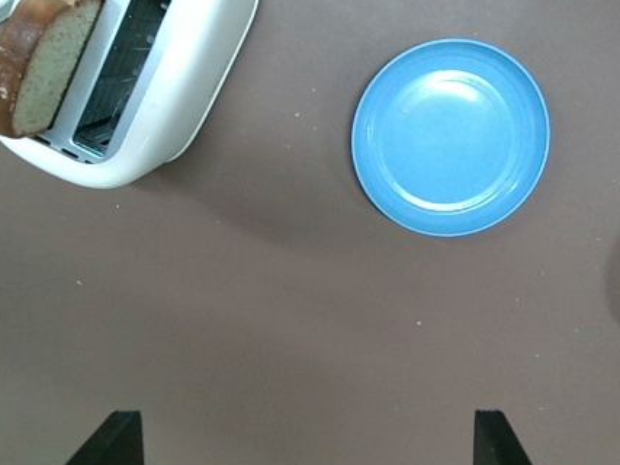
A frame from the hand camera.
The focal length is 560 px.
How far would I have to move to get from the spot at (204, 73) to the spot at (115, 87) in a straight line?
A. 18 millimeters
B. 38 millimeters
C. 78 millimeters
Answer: C. 78 millimeters
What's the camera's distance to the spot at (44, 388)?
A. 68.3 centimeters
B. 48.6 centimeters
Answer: A. 68.3 centimeters
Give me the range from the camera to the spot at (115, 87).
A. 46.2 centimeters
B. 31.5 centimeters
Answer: A. 46.2 centimeters
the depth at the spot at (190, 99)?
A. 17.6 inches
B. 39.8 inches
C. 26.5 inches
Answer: A. 17.6 inches
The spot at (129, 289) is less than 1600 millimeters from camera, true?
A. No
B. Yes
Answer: B. Yes
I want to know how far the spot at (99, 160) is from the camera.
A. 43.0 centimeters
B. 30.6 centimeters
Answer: A. 43.0 centimeters
